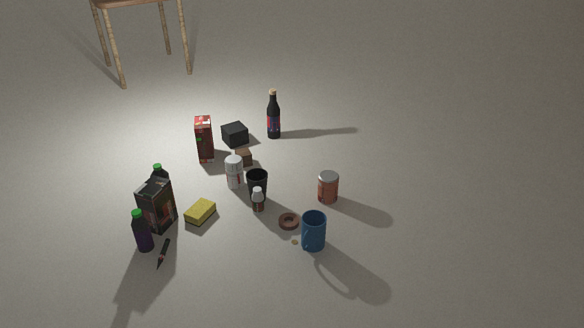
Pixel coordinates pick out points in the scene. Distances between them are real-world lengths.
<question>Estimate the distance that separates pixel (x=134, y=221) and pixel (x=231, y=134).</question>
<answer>About 2.1 feet.</answer>
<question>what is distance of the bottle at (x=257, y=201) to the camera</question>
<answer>About 4.6 feet.</answer>
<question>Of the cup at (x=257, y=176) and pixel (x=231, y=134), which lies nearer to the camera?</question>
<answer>The cup at (x=257, y=176).</answer>
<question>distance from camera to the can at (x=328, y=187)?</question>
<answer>About 4.7 feet.</answer>
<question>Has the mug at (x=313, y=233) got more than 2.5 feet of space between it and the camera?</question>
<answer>Yes.</answer>
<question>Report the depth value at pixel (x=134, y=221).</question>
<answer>About 4.0 feet.</answer>
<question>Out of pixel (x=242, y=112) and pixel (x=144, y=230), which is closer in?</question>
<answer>Pixel (x=144, y=230).</answer>
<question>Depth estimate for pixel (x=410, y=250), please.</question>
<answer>About 4.3 feet.</answer>
